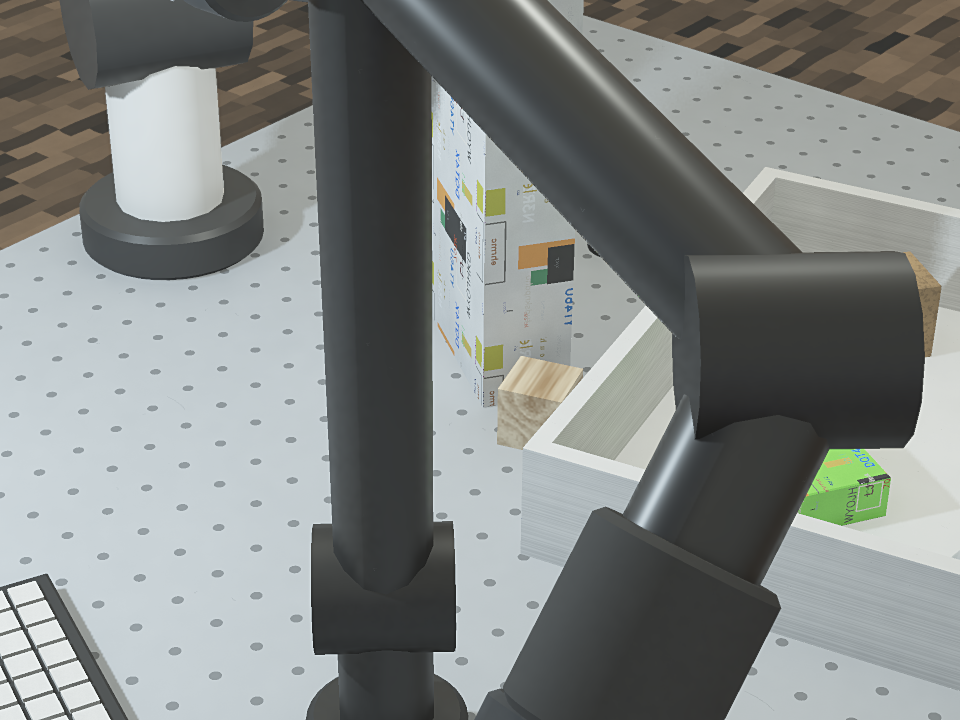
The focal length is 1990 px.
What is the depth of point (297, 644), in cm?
109.0
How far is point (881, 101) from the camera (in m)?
3.34
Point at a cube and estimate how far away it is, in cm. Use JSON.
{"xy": [531, 398], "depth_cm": 122.8}
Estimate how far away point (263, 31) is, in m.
3.57
